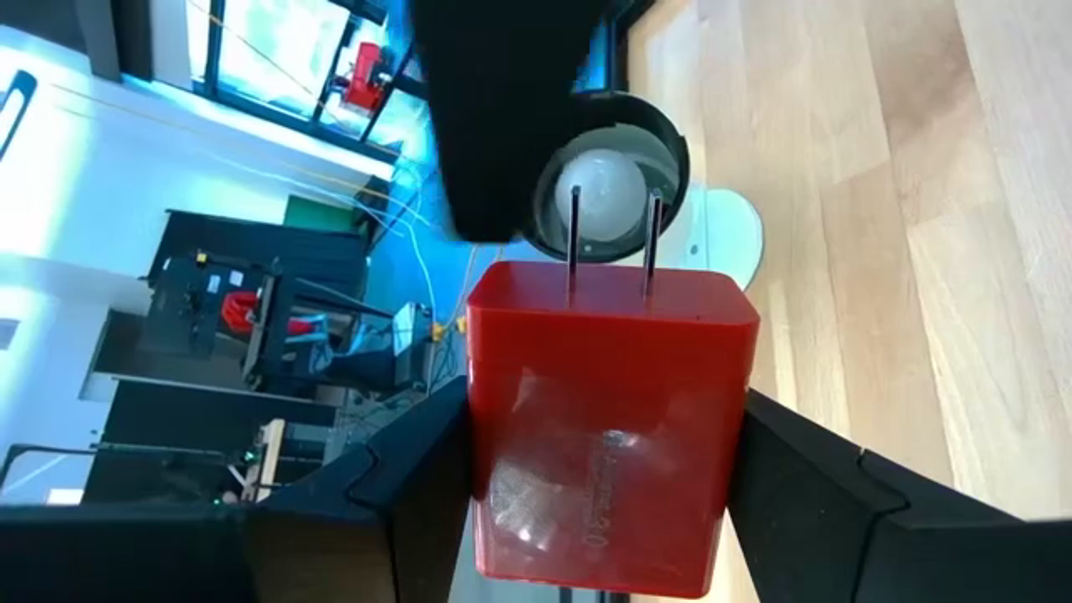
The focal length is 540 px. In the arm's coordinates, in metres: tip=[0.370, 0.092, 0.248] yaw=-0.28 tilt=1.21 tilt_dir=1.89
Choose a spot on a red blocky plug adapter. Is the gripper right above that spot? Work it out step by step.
Red blocky plug adapter: at (603, 426)
Where the gripper would land: (1067, 520)
Error right in the picture ≈ 0.015 m (measured in the arm's xy plane; from this camera angle, the point appears left of the landing spot)
Error up in the picture ≈ -0.011 m (measured in the arm's xy plane; from this camera angle, the point appears above the landing spot)
Picture right, in the arm's axes = (cos(yaw), sin(yaw)) = (cos(-0.28), sin(-0.28)) = (0.961, -0.276)
Picture up, in the arm's axes = (-sin(yaw), cos(yaw)) = (0.276, 0.961)
Move = error right × picture right + error up × picture up = 0.015 × (0.961, -0.276) + (-0.011) × (0.276, 0.961) = (0.011, -0.015) m
Goal = tip + move = (0.370, 0.092) + (0.011, -0.015) = (0.381, 0.077) m
Distance to move = √(0.011² + (-0.015)²) = 0.019 m
Lined up (within 0.02 m)? 0.019 < 0.02, so yes
